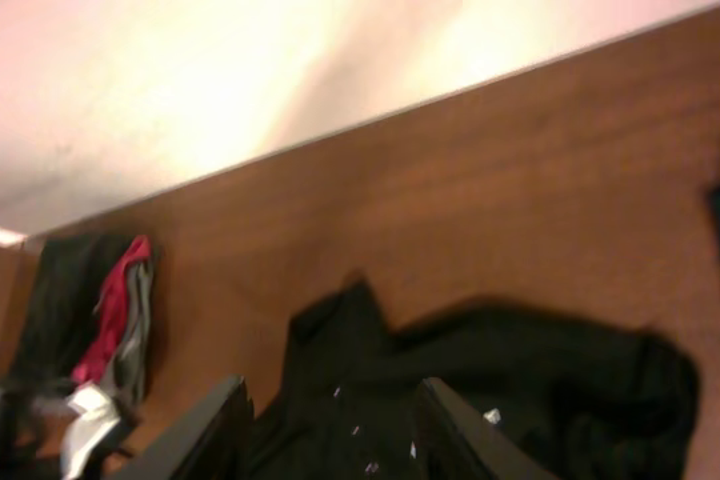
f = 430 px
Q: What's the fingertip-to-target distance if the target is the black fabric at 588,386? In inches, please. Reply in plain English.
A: Approximately 13.7 in.
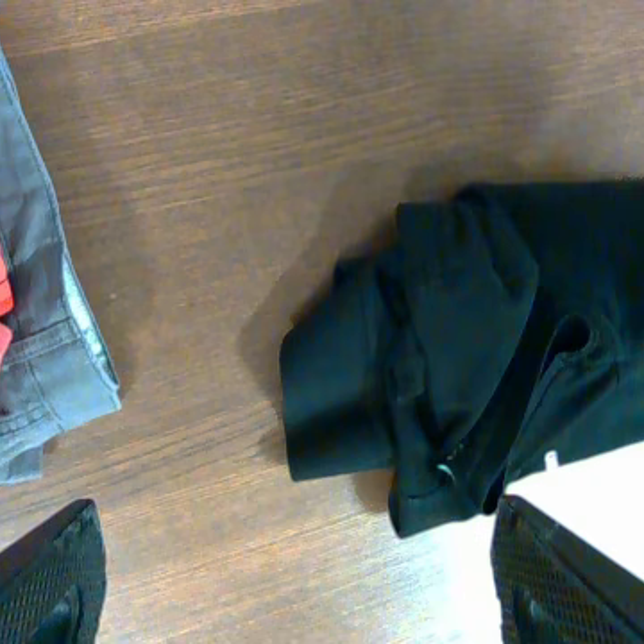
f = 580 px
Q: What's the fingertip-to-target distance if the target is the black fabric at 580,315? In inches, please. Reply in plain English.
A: Approximately 13.4 in.
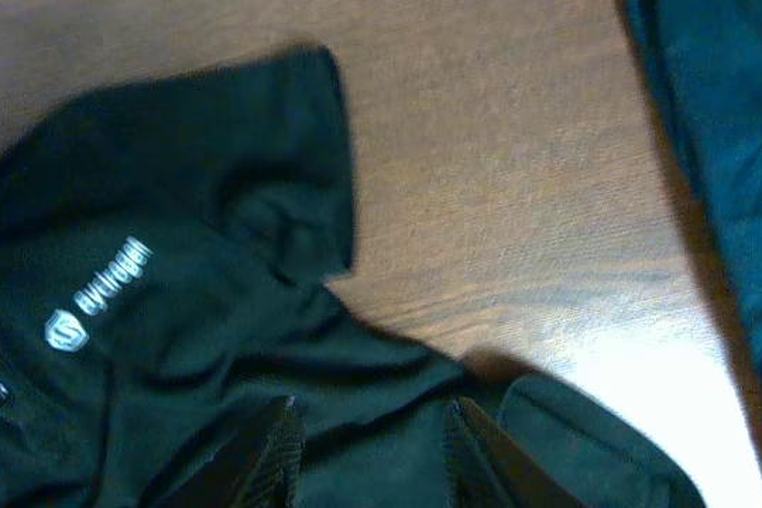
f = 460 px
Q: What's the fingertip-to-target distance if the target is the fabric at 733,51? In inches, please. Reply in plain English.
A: Approximately 11.1 in.
